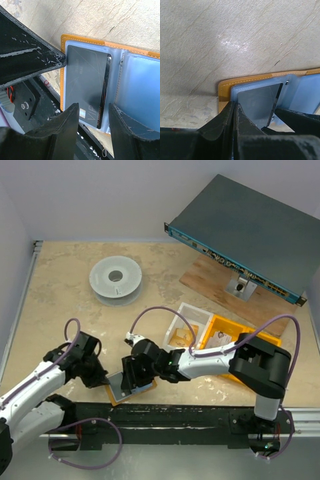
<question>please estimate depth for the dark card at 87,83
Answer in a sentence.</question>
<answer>From the viewpoint of this photo, the dark card at 87,83 is 15.3 cm away.</answer>
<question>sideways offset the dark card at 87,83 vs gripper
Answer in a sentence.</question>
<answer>The left/right gap between the gripper fingers and the dark card at 87,83 measures 0.6 cm left.</answer>
